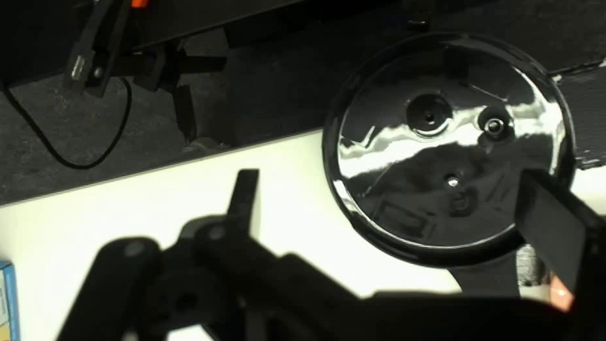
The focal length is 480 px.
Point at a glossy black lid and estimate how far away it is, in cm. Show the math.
Location: (449, 115)
Edge pixels: (371, 241), (522, 52)
Size in the image = sqrt((522 - 371)^2 + (241 - 52)^2) = 242 px
Real size: about 11.8 cm
Distance = focal length * real size / size in the image = 480 * 11.8 / 242 = 23.4 cm
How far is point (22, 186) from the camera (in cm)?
136.7
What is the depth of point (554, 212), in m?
0.137
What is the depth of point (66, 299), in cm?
34.1
